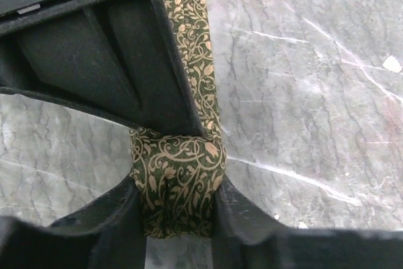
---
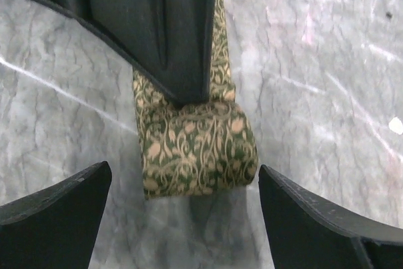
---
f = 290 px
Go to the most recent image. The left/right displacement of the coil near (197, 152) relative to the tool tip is 0.7 cm to the right.
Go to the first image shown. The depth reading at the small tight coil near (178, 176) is 11.7 cm.
